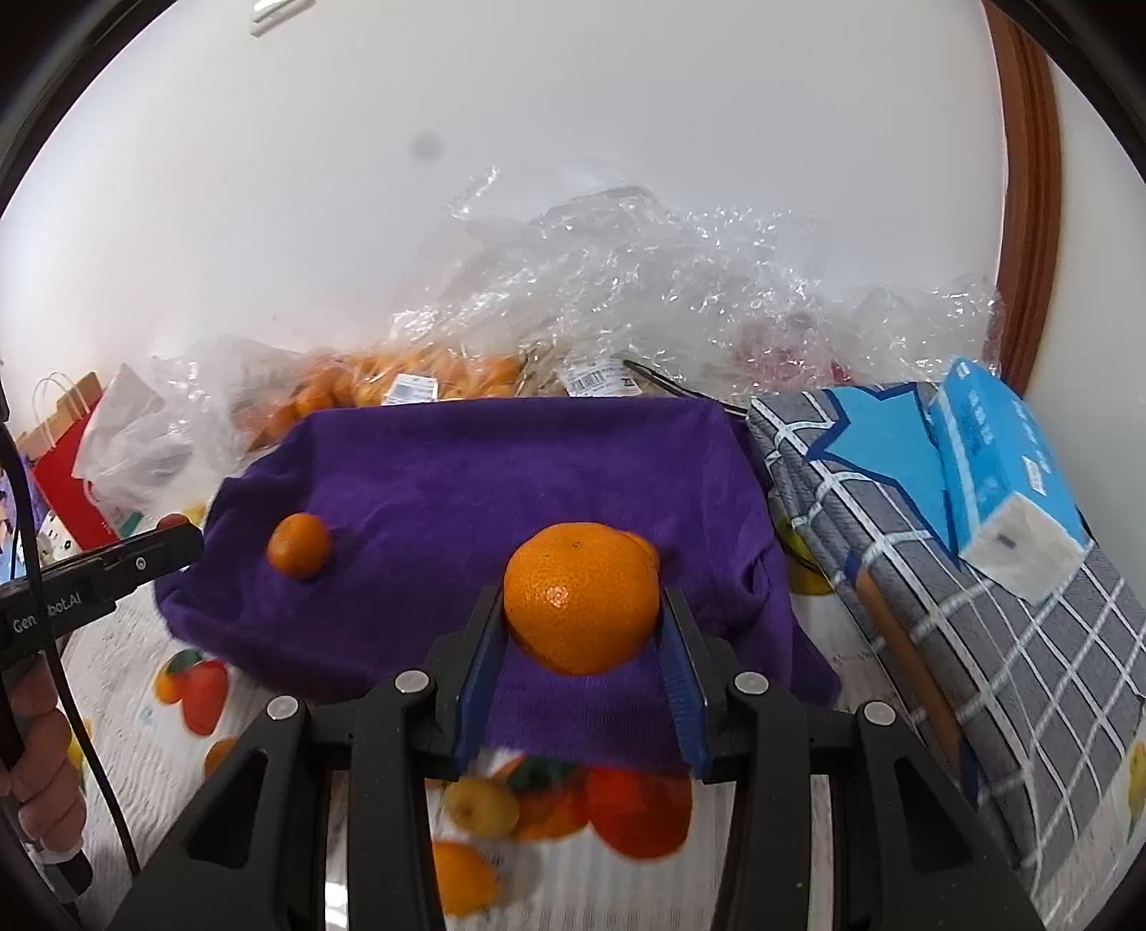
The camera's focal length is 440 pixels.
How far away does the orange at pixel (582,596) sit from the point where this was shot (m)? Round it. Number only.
0.10
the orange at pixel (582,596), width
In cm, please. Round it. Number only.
4
